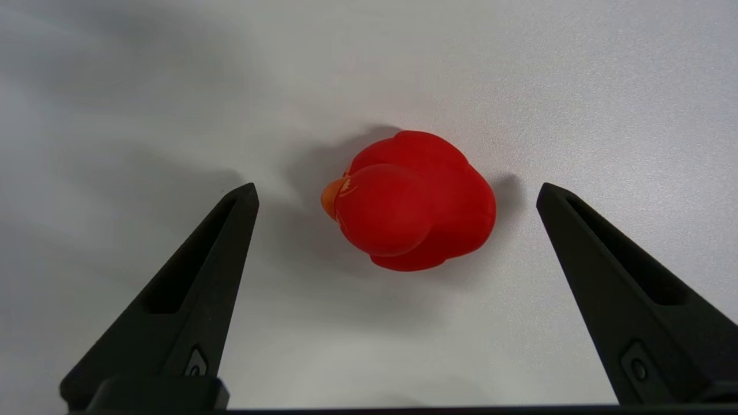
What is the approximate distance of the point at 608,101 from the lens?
13.0 cm

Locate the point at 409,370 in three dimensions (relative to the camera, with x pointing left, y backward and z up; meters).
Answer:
(-0.015, -0.155, -0.066)

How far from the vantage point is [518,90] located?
0.131 m

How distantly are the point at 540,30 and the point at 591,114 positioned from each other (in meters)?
0.035

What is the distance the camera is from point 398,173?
0.105 metres

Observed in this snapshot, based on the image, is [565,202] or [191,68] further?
[191,68]

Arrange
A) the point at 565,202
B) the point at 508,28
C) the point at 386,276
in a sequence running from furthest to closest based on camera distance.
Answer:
1. the point at 386,276
2. the point at 508,28
3. the point at 565,202

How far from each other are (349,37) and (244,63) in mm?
39

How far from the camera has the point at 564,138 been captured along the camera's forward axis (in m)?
0.133

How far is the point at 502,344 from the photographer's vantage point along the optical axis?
15.1 cm

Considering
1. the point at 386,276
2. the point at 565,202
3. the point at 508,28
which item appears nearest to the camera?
the point at 565,202

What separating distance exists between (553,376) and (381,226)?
0.109 metres

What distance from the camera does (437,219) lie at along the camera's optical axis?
0.112m

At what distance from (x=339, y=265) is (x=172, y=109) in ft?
0.281

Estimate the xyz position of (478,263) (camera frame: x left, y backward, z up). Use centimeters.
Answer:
(-4.0, -14.4, -2.0)

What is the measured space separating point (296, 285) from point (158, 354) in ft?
0.280

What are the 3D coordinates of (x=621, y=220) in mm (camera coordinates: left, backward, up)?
(-93, -138, -3)

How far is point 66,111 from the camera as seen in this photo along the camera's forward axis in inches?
5.46

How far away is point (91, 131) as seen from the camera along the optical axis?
140 mm

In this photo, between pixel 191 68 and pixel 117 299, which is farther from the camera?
pixel 117 299

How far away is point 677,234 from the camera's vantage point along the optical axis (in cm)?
13.8

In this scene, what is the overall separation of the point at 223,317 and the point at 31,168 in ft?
0.387
